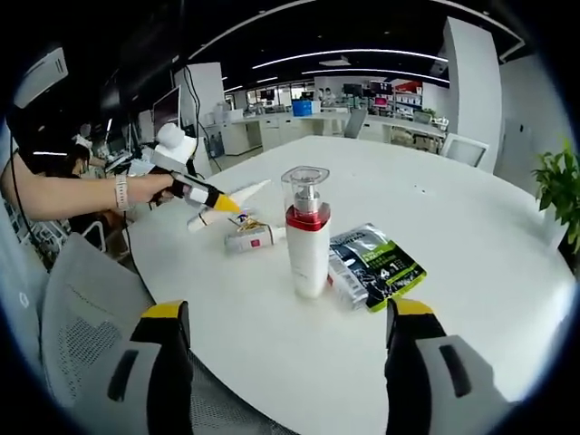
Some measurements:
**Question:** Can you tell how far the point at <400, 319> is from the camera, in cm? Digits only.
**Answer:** 7.5

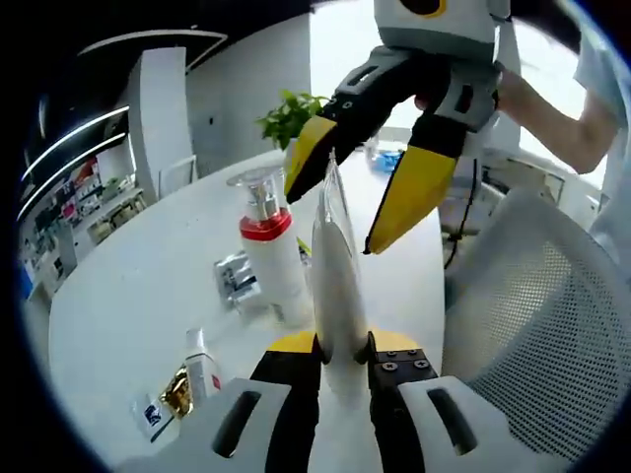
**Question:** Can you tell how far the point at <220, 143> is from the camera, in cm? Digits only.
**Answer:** 239.6

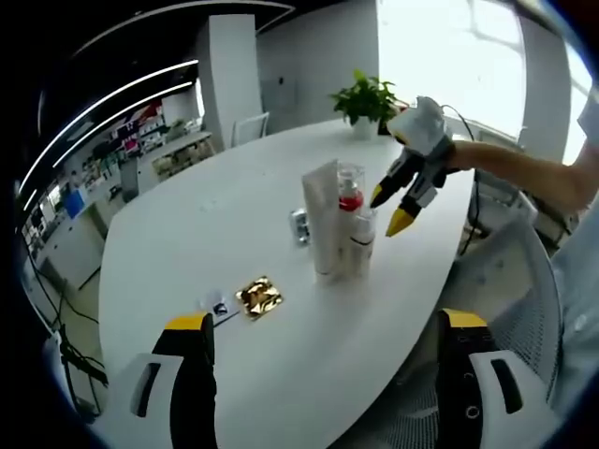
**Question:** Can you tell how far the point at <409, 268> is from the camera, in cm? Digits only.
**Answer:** 31.5

